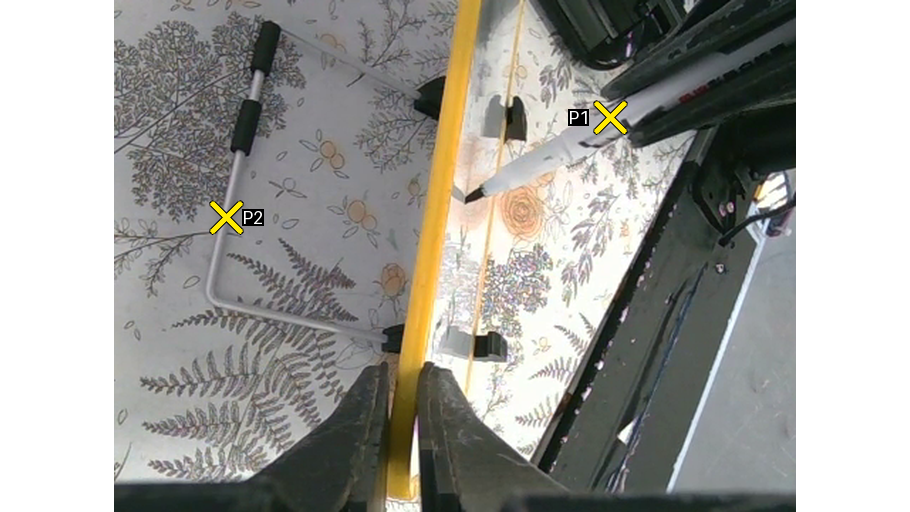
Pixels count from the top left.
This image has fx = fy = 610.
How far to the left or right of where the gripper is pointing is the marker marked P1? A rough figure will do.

Roughly 2 in right for the marker marked P1.

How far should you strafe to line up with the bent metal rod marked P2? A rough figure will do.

Best guess: 4 in left.

